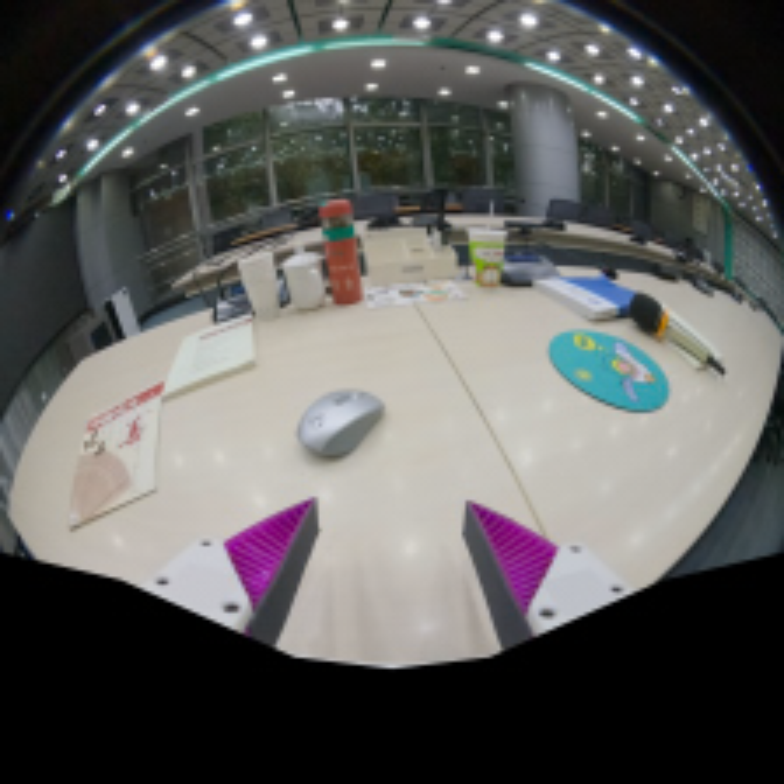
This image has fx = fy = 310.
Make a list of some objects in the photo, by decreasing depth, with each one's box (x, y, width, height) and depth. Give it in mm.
- beige box: [360, 228, 98, 59]; 715 mm
- white mug: [284, 252, 42, 56]; 578 mm
- green and white cup: [469, 228, 39, 59]; 576 mm
- blue and white book: [536, 276, 98, 42]; 545 mm
- red bottle: [318, 200, 46, 104]; 519 mm
- round teal mouse pad: [550, 332, 118, 81]; 367 mm
- silver computer mouse: [298, 388, 87, 70]; 290 mm

